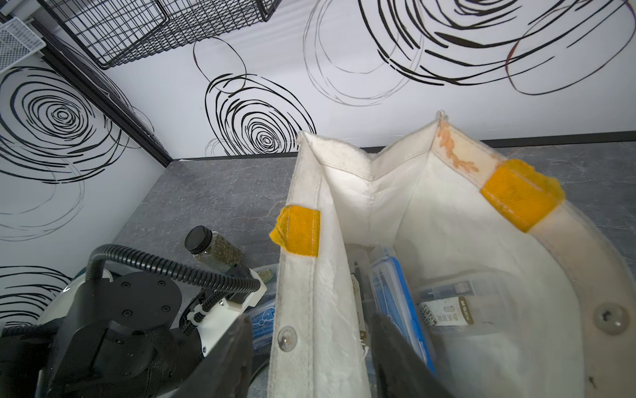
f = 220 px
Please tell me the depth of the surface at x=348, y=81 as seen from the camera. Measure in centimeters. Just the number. 42.3
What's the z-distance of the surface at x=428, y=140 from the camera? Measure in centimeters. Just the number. 19.6
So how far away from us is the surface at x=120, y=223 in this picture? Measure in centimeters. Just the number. 67.9
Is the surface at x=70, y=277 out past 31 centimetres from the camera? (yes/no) Yes
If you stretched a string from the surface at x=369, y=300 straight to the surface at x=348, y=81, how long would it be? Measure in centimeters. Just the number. 35.8
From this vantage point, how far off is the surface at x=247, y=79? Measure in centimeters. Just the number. 48.7
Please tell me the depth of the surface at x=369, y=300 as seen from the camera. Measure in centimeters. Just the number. 26.9
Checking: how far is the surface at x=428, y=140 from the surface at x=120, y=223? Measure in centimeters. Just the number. 85.0
